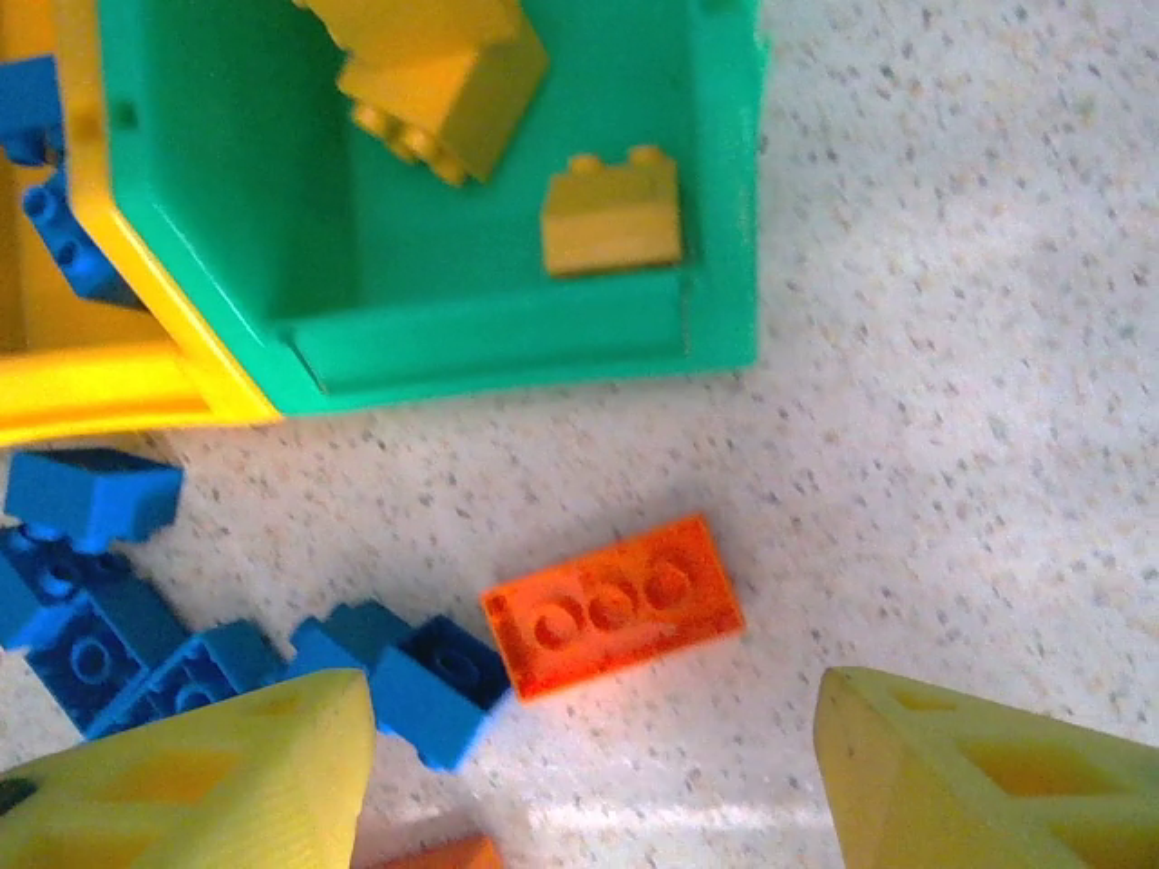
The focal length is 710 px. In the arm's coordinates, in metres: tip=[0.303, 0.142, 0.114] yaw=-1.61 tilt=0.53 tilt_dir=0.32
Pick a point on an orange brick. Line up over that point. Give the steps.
Orange brick: pixel (613, 603)
Where the gripper would land: (664, 586)
Error right in the image ≈ -0.014 m
Error up in the image ≈ -0.006 m
Image right, in the arm's axes = (cos(yaw), sin(yaw)) = (cos(-1.61), sin(-1.61)) = (-0.039, -0.999)
Image up, in the arm's axes = (-sin(yaw), cos(yaw)) = (0.999, -0.039)
Move = error right × image right + error up × image up = -0.014 × (-0.039, -0.999) + (-0.006) × (0.999, -0.039) = (-0.005, 0.014) m
Goal = tip + move = (0.303, 0.142) + (-0.005, 0.014) = (0.298, 0.156) m
Length of the move = √((-0.005)² + 0.014²) = 0.015 m
Already lined up (within 0.02 m)? 0.015 < 0.02, so yes
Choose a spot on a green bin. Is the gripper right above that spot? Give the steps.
Green bin: pixel (489, 344)
Where the gripper would land: (664, 586)
Error right in the image ≈ -0.035 m
Error up in the image ≈ 0.060 m
Image right, in the arm's axes = (cos(yaw), sin(yaw)) = (cos(-1.61), sin(-1.61)) = (-0.039, -0.999)
Image up, in the arm's axes = (-sin(yaw), cos(yaw)) = (0.999, -0.039)
Move = error right × image right + error up × image up = -0.035 × (-0.039, -0.999) + 0.060 × (0.999, -0.039) = (0.061, 0.033) m
Goal = tip + move = (0.303, 0.142) + (0.061, 0.033) = (0.364, 0.175) m
Length of the move = √(0.061² + 0.033²) = 0.069 m
Lined up (within 0.02 m)? 0.069 ≥ 0.02, so no
